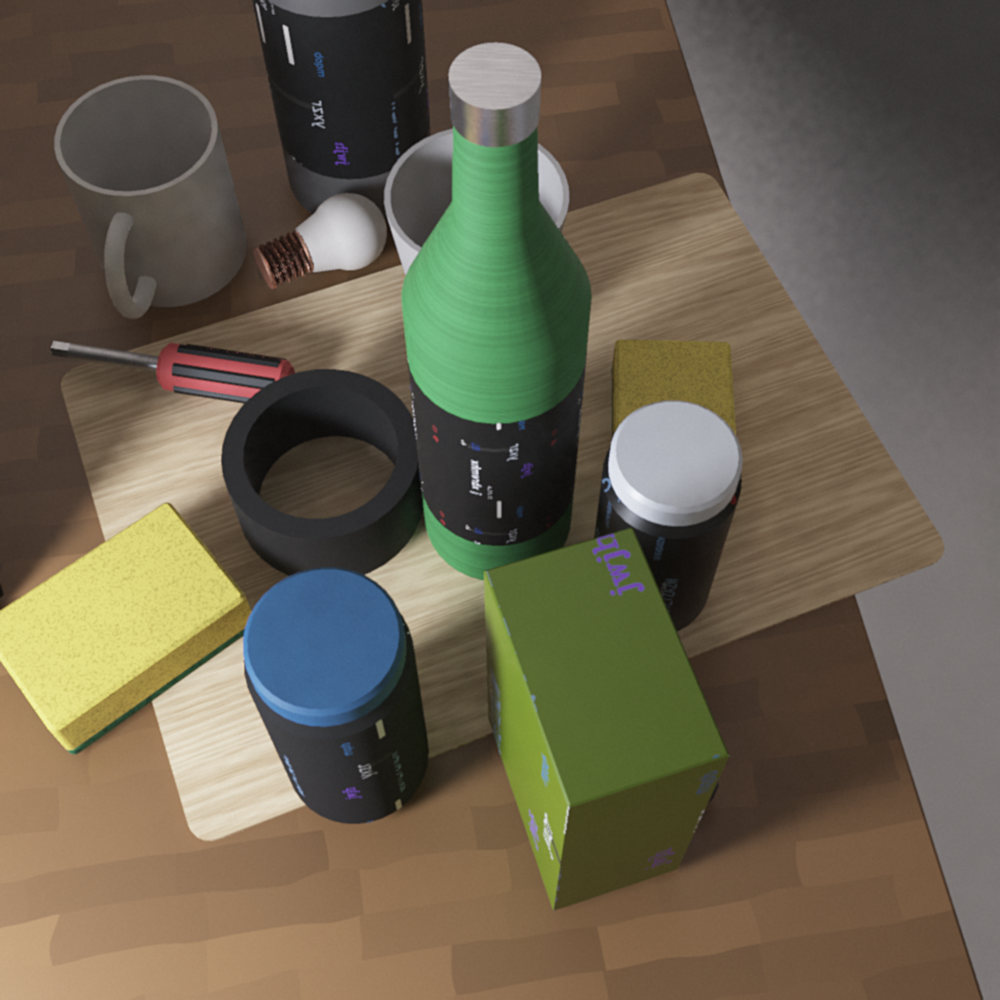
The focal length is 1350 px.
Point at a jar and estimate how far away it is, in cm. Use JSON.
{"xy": [673, 496], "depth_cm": 55.7}
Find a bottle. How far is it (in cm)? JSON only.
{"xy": [496, 332], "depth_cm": 50.9}
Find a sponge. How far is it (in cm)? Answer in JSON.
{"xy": [120, 627], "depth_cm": 63.2}
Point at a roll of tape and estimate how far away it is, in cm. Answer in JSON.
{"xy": [307, 419], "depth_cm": 70.6}
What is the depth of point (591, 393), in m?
0.737
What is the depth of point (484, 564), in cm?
66.6
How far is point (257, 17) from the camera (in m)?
0.695
